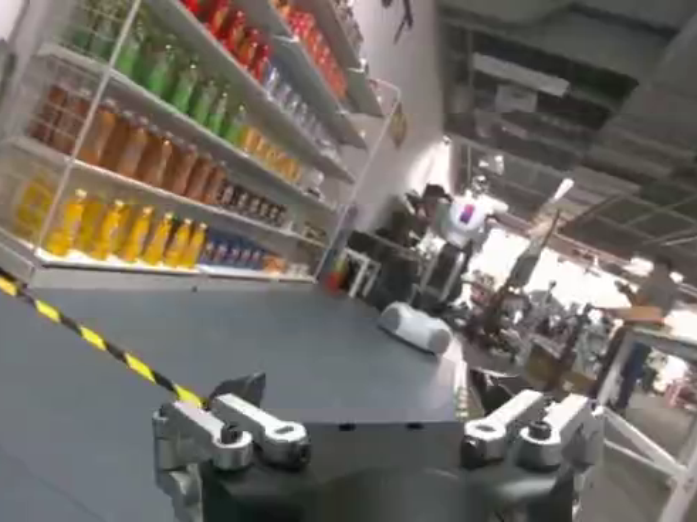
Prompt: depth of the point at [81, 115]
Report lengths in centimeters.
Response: 145.2 centimeters, roughly.

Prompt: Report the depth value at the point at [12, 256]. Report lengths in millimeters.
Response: 1417 millimeters.

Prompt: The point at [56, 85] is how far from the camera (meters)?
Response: About 1.437 meters from the camera.

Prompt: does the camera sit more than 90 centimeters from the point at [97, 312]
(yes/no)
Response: yes

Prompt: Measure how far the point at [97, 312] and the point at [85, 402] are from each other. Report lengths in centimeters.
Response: About 62.7 centimeters.

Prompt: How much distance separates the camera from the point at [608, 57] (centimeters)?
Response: I'd estimate 402.2 centimeters.

